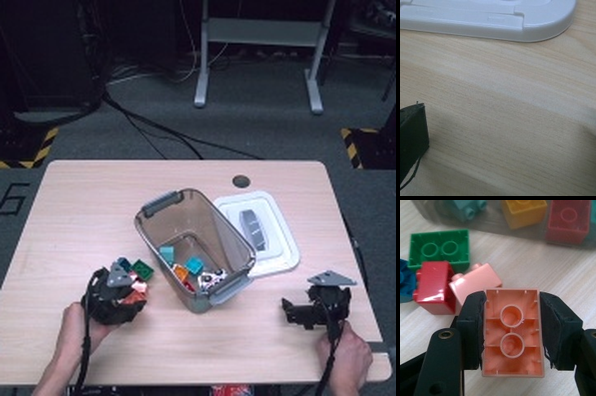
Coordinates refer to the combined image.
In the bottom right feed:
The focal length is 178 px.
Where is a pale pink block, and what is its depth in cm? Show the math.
Location: (476, 283)
Endpoints: (453, 292), (494, 272)
Apparent size = sqrt((494 - 453)^2 + (292 - 272)^2) = 46 px
Real size: about 3.1 cm
Distance = focal length * real size / apparent size = 178 * 3.1 / 46 = 12.0 cm
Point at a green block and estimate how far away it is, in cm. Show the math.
Location: (439, 249)
Endpoints: (409, 251), (469, 251)
Apparent size = 469 - 409 = 60 px
Real size: about 4.7 cm
Distance = focal length * real size / apparent size = 178 * 4.7 / 60 = 13.9 cm
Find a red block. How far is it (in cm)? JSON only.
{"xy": [434, 287], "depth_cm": 12.1}
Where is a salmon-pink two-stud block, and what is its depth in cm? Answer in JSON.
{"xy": [511, 335], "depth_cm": 8.7}
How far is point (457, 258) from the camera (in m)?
0.144
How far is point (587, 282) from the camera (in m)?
0.154
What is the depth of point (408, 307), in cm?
15.0
